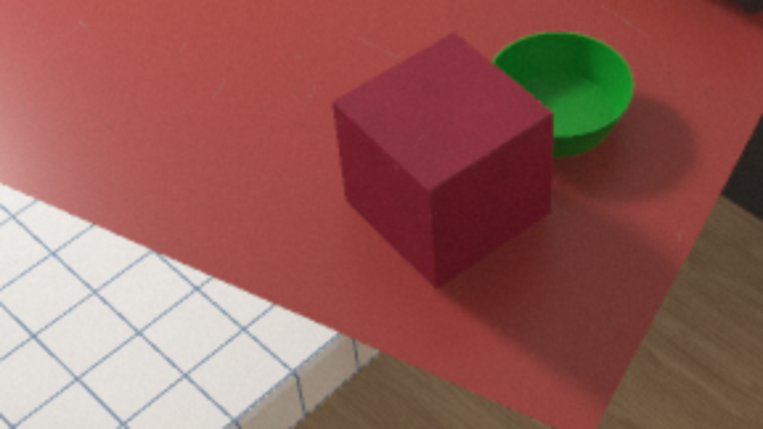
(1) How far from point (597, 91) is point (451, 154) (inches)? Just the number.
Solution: 4.7
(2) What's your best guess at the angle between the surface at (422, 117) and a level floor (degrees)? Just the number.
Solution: 0
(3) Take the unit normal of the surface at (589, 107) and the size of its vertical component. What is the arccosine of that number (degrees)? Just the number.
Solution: 0
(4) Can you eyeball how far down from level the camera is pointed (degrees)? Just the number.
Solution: 50
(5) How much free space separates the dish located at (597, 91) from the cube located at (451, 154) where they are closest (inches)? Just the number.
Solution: 0.3
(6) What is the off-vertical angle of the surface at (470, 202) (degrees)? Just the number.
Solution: 0
